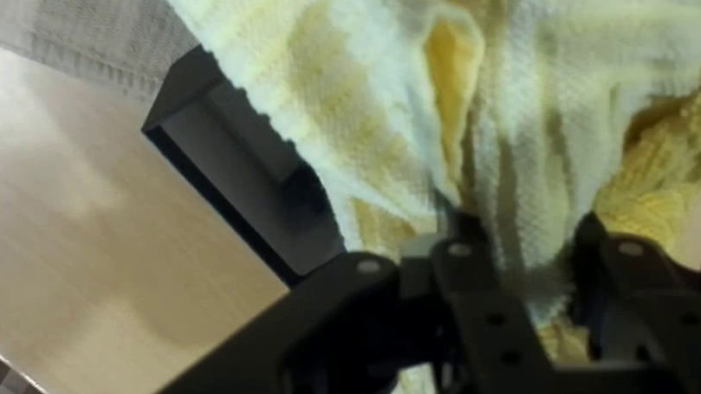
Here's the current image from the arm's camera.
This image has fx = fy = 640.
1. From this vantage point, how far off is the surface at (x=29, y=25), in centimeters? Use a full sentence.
Seen from the camera, the surface at (x=29, y=25) lies at a depth of 36.8 centimeters.
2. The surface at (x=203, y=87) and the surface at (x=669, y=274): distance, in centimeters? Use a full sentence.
The direct distance between the surface at (x=203, y=87) and the surface at (x=669, y=274) works out to 23.7 centimeters.
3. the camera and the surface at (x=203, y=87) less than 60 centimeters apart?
yes
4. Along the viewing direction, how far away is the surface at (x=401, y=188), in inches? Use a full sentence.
Relative to the camera, the surface at (x=401, y=188) sits at a depth of 5.7 inches.
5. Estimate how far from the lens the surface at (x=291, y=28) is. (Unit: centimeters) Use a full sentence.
The surface at (x=291, y=28) has a depth from the camera of 14.0 centimeters.
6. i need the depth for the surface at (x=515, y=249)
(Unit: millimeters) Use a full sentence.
The camera is separated from the surface at (x=515, y=249) by 137 millimeters.
